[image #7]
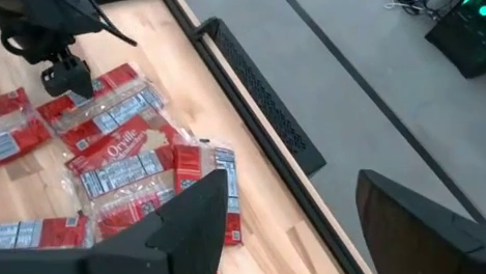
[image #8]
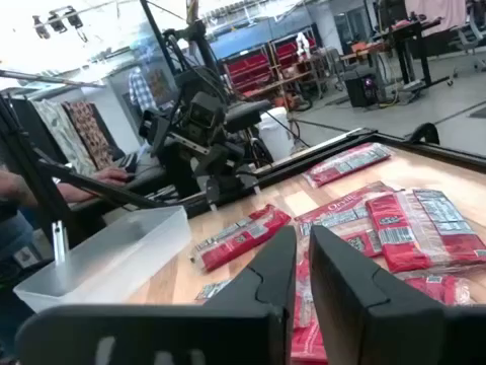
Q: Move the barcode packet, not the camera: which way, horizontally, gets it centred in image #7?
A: right
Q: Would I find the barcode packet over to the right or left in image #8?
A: right
